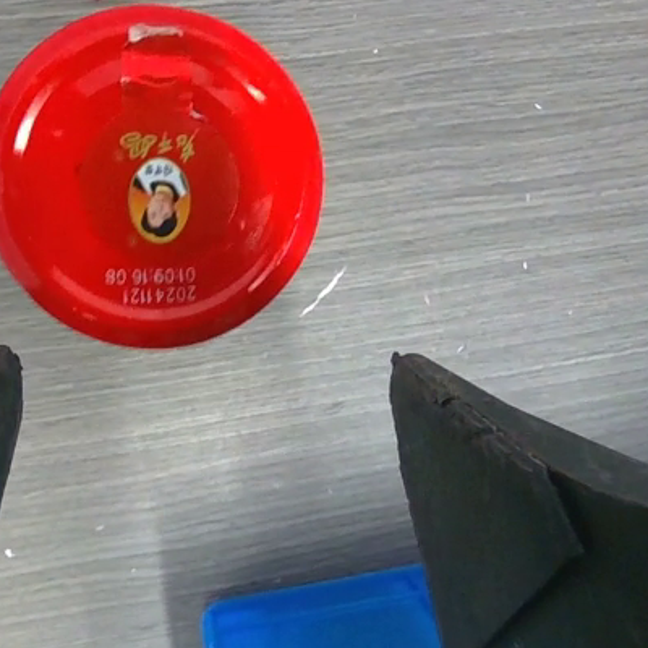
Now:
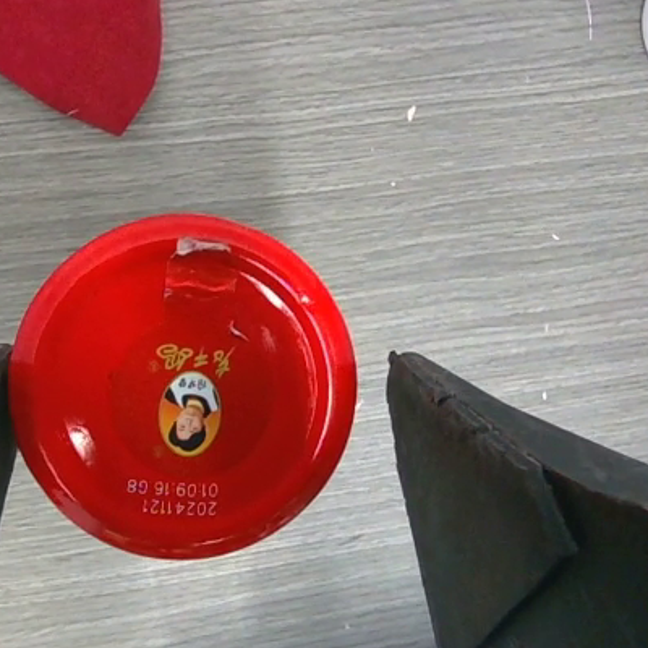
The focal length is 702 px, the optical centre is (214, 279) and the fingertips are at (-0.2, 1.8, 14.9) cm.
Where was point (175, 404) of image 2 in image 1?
[144, 191]
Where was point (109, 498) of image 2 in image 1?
[88, 290]
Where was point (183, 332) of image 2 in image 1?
[145, 120]
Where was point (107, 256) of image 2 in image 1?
[61, 52]
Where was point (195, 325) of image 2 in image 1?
[155, 112]
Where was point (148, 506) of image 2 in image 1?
[128, 295]
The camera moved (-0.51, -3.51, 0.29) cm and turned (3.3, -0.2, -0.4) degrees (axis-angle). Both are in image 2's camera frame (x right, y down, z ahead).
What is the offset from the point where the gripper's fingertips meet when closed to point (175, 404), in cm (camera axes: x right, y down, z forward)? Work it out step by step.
In image 1: (144, 191)
Lens distortion: small
Corrected for the turn = (144, 191) rotated by (-3.3, 0.2, 0.4) degrees = (147, 231)
Shift in y = 231 - 404 = -173 px
Pixels from centre = 231 - 279 = -48 px
Depth = (focal length * move down - pixels from centre * move ahead) / shift = (702 * (-3.51) - (-48) * 0.29) / (-173) = (-2464.02 - (-13.92)) / (-173) = -2450.1 / (-173) = 14.2 cm
Right of the camera = (x - centre x) * depth / focal length = (175 - 214) * 14.2 / 702 = -0.8 cm
Down from the camera = (y - centre y) * depth / focal length = (404 - 279) * 14.2 / 702 = 2.5 cm
From the fingertips = (right, down, depth) - fingertips = (-0.8, 2.5, 14.2) - (-0.2, 1.8, 14.9) = (-0.6, 0.7, -0.7) cm
If I closed now, would that point be between the fingertips? yes
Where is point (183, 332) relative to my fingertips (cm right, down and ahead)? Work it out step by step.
In image 1: (145, 120)
Lens distortion: small
Corrected for the turn = (145, 120) rotated by (-3.3, 0.2, 0.4) degrees = (149, 162)
Shift in y = 162 - 332 = -170 px
Pixels from centre = 162 - 279 = -117 px
Depth = (focal length * move down - pixels from centre * move ahead) / shift = (702 * (-3.51) - (-117) * 0.29) / (-170) = (-2464.02 - (-33.93)) / (-170) = -2430.09 / (-170) = 14.3 cm
Right of the camera = (x - centre x) * depth / focal length = (183 - 214) * 14.3 / 702 = -0.6 cm
Down from the camera = (y - centre y) * depth / focal length = (332 - 279) * 14.3 / 702 = 1.1 cm
From the fingertips = (right, down, depth) - fingertips = (-0.6, 1.1, 14.3) - (-0.2, 1.8, 14.9) = (-0.4, -0.7, -0.6) cm
If I closed now, would that point be between the fingertips? yes
